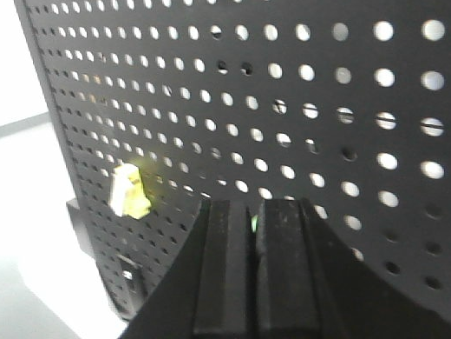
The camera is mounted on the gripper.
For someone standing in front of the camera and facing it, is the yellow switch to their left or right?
Right.
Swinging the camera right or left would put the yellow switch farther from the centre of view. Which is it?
Right.
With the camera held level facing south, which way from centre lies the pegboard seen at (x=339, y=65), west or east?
West.
